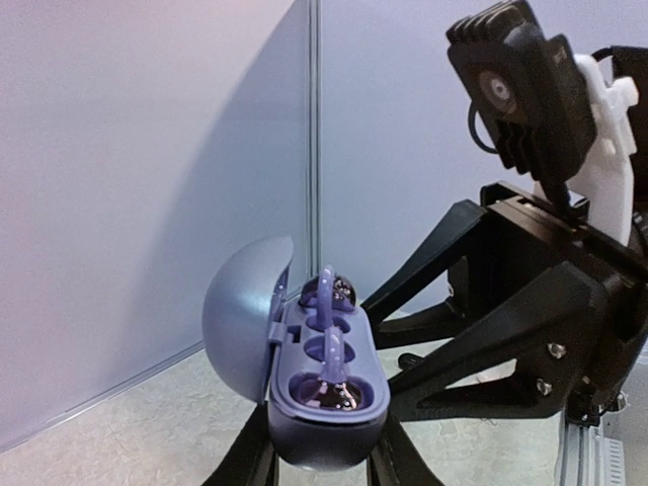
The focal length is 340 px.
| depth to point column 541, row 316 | 87 millimeters. |
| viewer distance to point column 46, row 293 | 432 millimeters. |
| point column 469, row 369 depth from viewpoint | 95 millimeters. |
